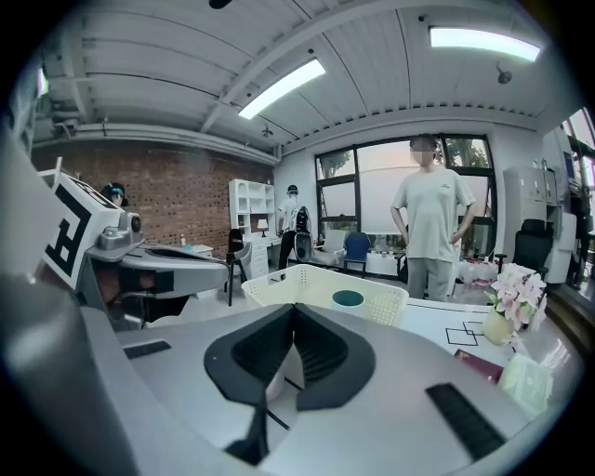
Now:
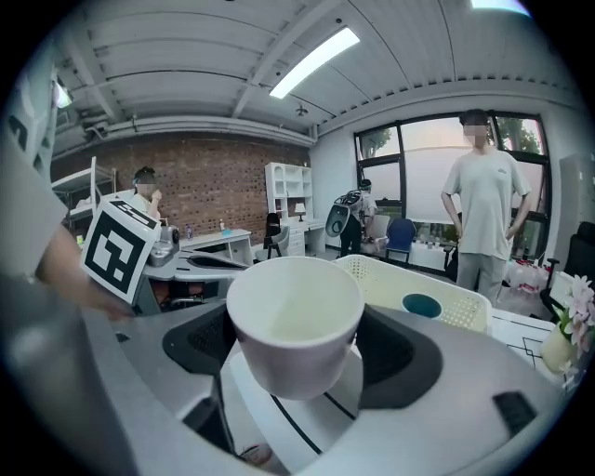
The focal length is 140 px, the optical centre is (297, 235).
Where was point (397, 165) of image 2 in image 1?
[352, 184]
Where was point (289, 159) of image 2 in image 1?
[253, 177]
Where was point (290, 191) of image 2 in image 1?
[253, 208]
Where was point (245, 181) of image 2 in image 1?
[209, 196]
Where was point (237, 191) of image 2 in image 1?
[200, 205]
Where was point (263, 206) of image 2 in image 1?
[226, 222]
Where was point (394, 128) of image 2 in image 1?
[352, 151]
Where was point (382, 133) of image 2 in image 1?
[342, 155]
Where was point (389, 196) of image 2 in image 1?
[345, 212]
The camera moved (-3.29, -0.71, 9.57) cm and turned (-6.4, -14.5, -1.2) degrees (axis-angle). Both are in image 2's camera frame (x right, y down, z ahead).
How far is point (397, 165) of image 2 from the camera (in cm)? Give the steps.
Same point in image 1: (352, 184)
Lens distortion: too large to triangulate
Estimated depth ≈ 205.2 cm
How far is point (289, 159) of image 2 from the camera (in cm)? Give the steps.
Same point in image 1: (253, 177)
Lens distortion: too large to triangulate
Estimated depth ≈ 293.7 cm
